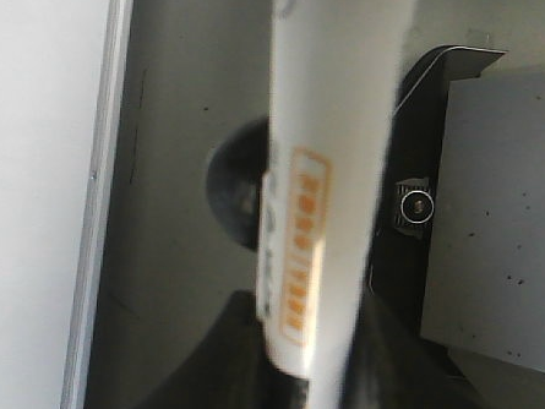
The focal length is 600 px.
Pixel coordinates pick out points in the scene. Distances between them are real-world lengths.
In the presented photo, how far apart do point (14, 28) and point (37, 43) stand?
0.61 inches

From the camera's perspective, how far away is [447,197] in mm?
813

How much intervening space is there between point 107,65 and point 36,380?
0.658 feet

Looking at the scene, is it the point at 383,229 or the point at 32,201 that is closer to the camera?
the point at 32,201

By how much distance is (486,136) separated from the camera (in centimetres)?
72.9

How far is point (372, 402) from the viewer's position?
85 mm

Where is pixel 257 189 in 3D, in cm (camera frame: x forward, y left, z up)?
(9.0, 0.2, 0.2)

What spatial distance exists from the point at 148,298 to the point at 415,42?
0.643 m

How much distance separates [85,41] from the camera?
38.0 centimetres

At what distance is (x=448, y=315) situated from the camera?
0.777 metres

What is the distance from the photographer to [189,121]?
1052 mm

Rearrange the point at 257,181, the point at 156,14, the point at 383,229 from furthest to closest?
the point at 156,14 → the point at 383,229 → the point at 257,181

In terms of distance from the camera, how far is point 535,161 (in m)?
0.626

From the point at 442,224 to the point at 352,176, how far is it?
2.566ft

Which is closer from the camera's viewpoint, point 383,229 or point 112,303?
point 383,229

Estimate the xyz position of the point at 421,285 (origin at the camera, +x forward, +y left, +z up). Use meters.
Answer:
(0.889, -0.224, -0.122)

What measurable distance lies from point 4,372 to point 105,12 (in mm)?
226

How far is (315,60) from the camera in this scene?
6.5 cm

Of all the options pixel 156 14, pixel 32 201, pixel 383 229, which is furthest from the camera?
pixel 156 14

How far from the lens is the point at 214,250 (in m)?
1.055

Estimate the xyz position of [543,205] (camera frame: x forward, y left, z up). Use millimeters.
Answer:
(604, -278, -1)

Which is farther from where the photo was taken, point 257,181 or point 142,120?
point 142,120
